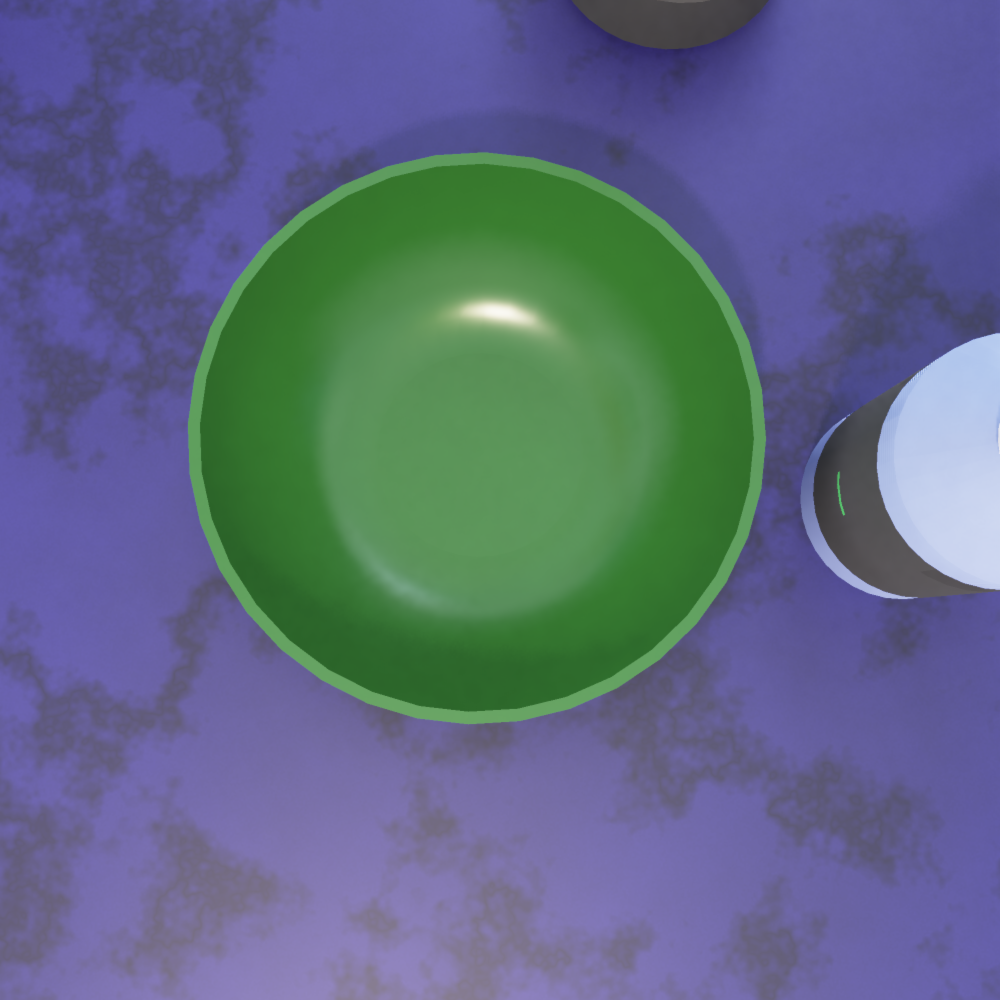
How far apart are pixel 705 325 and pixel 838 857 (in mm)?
150

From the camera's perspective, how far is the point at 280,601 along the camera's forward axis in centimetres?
32.0

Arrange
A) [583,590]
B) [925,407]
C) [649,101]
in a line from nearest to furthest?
[925,407]
[583,590]
[649,101]

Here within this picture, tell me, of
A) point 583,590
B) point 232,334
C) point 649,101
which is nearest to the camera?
point 232,334

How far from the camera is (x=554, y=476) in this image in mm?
353

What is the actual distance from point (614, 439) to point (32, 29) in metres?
0.210

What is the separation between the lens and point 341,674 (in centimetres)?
30.8

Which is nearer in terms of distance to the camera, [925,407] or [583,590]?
[925,407]

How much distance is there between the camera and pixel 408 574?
1.144ft

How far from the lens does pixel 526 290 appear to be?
1.154 ft

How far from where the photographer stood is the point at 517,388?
0.355m

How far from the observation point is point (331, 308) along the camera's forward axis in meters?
0.343

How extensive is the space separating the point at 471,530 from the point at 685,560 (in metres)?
0.062

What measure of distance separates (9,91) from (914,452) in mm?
276

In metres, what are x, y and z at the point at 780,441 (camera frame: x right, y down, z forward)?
(0.080, -0.017, 0.358)

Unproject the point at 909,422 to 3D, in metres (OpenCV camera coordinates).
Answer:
(0.087, -0.017, 0.269)

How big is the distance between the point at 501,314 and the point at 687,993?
0.193 m

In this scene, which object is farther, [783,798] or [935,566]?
[783,798]

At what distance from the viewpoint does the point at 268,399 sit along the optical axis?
0.338m

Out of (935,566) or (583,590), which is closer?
(935,566)

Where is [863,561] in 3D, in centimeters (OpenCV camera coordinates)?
(9.2, 1.6, 32.0)

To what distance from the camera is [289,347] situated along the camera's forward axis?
0.339m

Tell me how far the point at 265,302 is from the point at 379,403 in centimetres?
4.5
